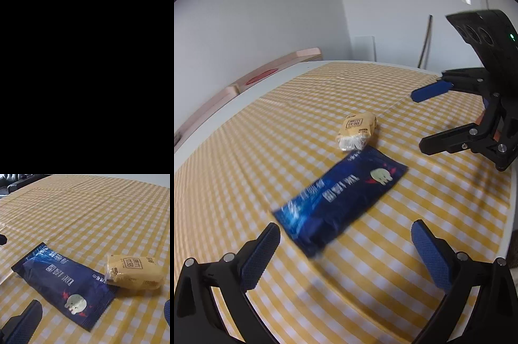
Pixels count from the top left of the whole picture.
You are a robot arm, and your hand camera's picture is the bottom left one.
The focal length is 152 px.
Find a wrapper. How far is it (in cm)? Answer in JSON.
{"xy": [66, 283], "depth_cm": 20.0}
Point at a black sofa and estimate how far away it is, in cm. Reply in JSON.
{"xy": [19, 174], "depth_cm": 223.6}
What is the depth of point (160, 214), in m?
0.371
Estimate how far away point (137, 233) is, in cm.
30.5
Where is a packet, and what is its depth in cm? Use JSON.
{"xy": [134, 272], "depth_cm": 18.3}
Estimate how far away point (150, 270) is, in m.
0.190
